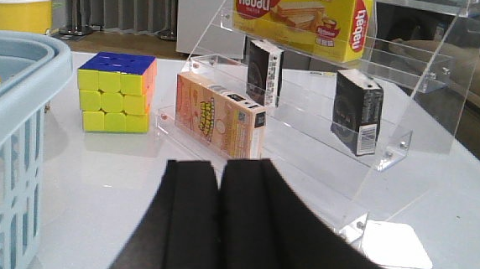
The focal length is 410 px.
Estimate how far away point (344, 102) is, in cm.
42.1
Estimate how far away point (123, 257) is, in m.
0.07
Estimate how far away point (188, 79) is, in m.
0.56
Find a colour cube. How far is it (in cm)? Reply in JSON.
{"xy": [116, 82], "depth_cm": 55.5}
